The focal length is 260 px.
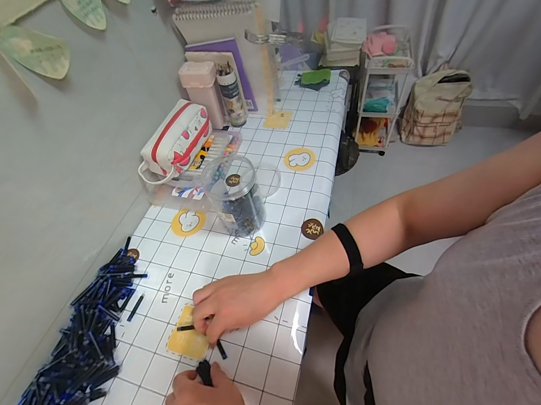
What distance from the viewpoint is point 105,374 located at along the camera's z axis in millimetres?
432

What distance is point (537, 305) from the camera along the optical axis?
195 mm

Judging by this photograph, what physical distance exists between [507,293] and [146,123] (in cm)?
65.8

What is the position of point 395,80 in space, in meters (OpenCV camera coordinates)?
(0.815, -0.801, 1.688)

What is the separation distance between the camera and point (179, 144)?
1.903ft

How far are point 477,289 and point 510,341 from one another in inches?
2.11

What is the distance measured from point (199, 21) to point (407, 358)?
752 mm

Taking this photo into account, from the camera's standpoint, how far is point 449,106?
1534 millimetres

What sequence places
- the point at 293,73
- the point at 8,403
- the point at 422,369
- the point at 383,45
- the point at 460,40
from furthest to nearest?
the point at 460,40 → the point at 383,45 → the point at 293,73 → the point at 8,403 → the point at 422,369

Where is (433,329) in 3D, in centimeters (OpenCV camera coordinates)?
(18.5, 14.5, 29.4)

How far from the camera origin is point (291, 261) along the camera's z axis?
1.399ft

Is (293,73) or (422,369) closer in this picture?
(422,369)

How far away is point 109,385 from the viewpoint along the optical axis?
0.43m

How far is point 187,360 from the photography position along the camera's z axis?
0.43 meters

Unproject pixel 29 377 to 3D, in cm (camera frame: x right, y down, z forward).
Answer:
(-40.9, 29.7, 43.7)

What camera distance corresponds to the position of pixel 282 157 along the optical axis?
686 mm

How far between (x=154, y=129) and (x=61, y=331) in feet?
1.45

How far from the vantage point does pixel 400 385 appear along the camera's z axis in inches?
12.45

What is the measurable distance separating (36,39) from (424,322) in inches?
24.51

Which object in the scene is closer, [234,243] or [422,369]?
[422,369]

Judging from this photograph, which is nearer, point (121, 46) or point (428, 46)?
point (121, 46)

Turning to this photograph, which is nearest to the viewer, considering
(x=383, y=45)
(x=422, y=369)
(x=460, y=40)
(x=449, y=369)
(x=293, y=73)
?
(x=449, y=369)

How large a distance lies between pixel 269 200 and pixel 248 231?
0.09 metres
